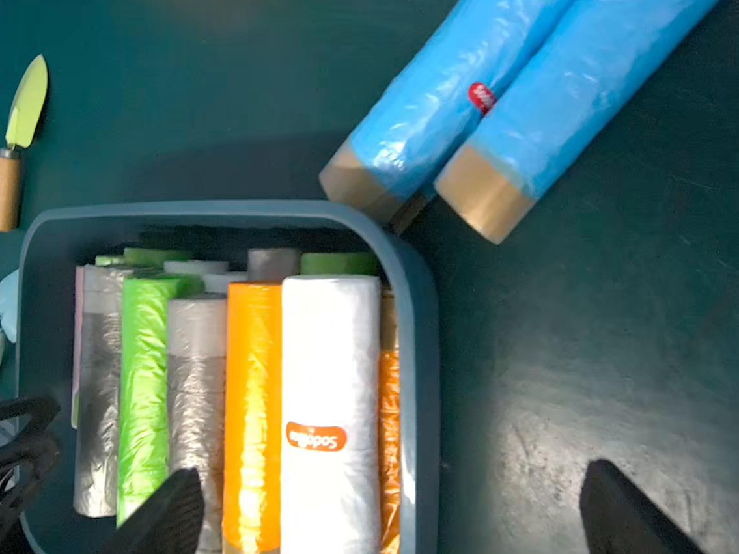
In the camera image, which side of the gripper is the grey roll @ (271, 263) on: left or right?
left
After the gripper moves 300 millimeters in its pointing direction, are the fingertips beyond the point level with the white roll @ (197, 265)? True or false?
true
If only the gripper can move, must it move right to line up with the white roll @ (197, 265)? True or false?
false
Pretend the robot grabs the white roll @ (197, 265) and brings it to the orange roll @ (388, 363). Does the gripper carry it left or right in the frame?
right
